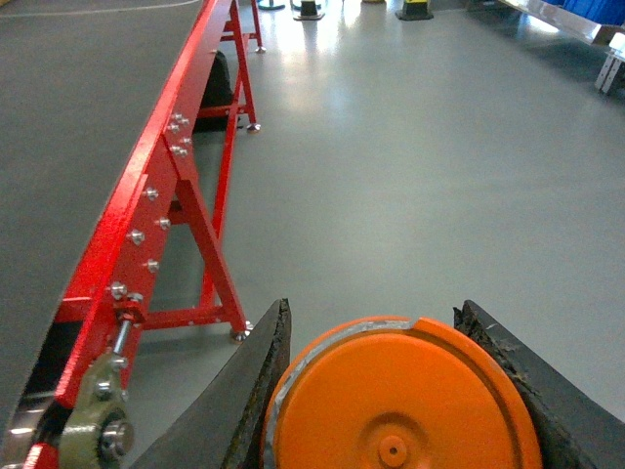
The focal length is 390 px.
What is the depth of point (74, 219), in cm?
47.8
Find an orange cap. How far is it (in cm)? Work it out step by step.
Position in the image: (399, 402)
Endpoints: (273, 392), (519, 392)
Span in the image = 519 − 273 = 246 px
Actual span ≈ 4.2 cm
Distance = focal length × actual span / span in the image = 390 × 4.2 / 246 = 6.7 cm
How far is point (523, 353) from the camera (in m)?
0.08
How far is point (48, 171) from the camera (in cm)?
56.6
